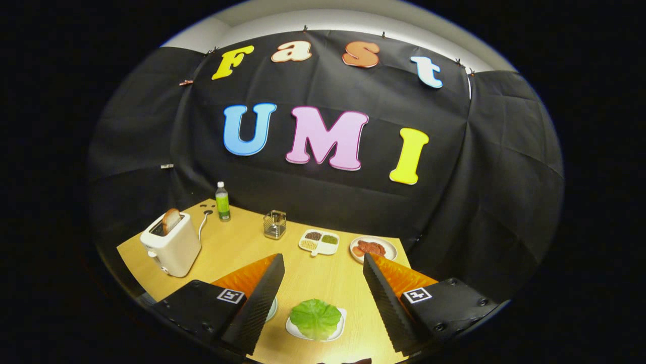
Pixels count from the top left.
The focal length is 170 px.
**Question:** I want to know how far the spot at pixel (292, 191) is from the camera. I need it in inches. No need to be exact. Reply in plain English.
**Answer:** The spot at pixel (292, 191) sits about 33 inches away.

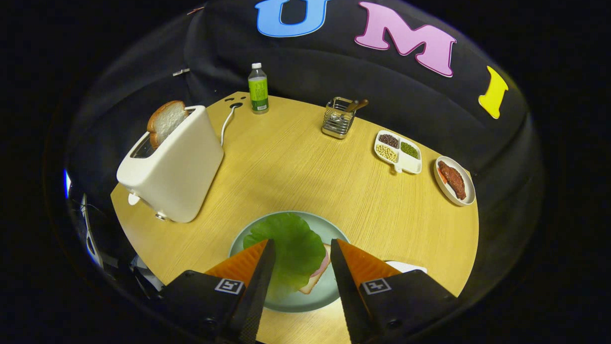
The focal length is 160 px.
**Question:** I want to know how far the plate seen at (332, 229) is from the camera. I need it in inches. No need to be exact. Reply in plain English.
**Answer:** The plate seen at (332, 229) sits about 10 inches away.

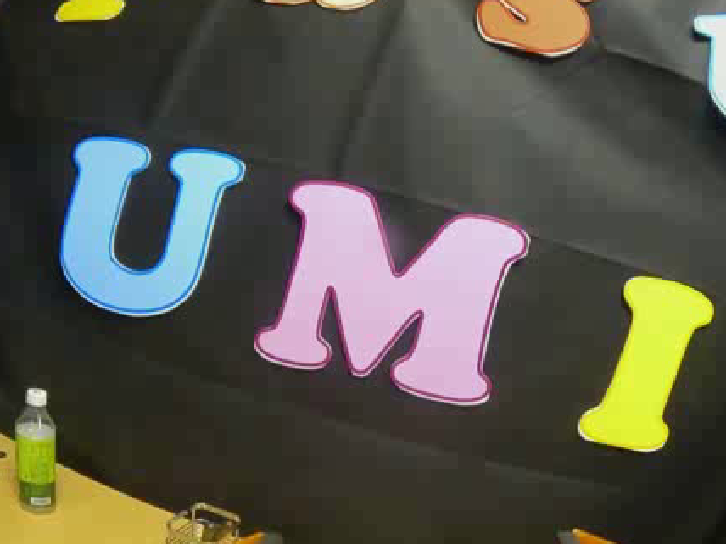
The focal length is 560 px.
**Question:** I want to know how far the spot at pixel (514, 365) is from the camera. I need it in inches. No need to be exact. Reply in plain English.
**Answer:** The spot at pixel (514, 365) sits about 30 inches away.

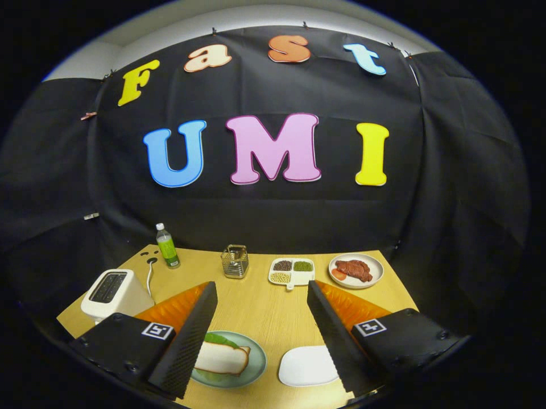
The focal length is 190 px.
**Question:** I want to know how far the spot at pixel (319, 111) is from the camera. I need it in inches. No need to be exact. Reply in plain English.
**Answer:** The spot at pixel (319, 111) sits about 25 inches away.

